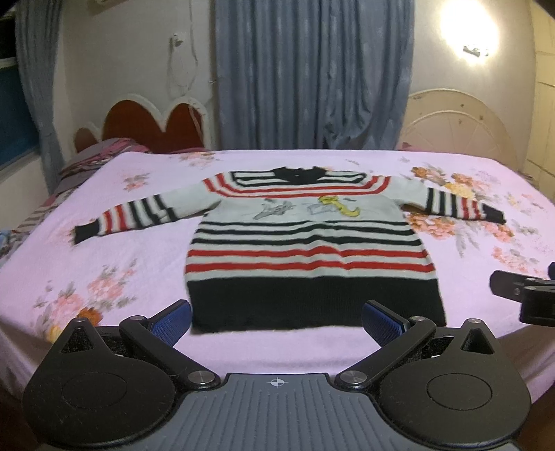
**Question:** hey which is further back, the curtain at (312, 69) or the sweater at (305, 243)
Reply in plain English.
**Answer:** Ranking the curtain at (312, 69) and the sweater at (305, 243) by depth, the farther comes out as the curtain.

**Question:** hey which is further back, the bed sheet at (138, 250) or pixel (476, 222)
Reply in plain English.
**Answer:** Ranking the bed sheet at (138, 250) and pixel (476, 222) by depth, the farther comes out as pixel (476, 222).

**Question:** hey which is further back, pixel (161, 44) or pixel (419, 239)
Reply in plain English.
**Answer:** Ranking pixel (161, 44) and pixel (419, 239) by depth, the farther comes out as pixel (161, 44).

**Question:** hey which is further back, pixel (150, 38) or pixel (293, 408)
Reply in plain English.
**Answer:** Ranking pixel (150, 38) and pixel (293, 408) by depth, the farther comes out as pixel (150, 38).

**Question:** hey which is further back, pixel (375, 183) or pixel (240, 264)
Reply in plain English.
**Answer:** Ranking pixel (375, 183) and pixel (240, 264) by depth, the farther comes out as pixel (375, 183).

**Question:** How far off is the sweater at (305, 243) from pixel (293, 408), in cm? Reply in plain English.
**Answer:** The sweater at (305, 243) lies at a distance from pixel (293, 408) of about 40.0 cm.

**Question:** Find the distance between the bed sheet at (138, 250) and the curtain at (312, 69). (in cm) Reply in plain English.
**Answer:** A straight line from the bed sheet at (138, 250) to the curtain at (312, 69) would be 171.7 cm long.

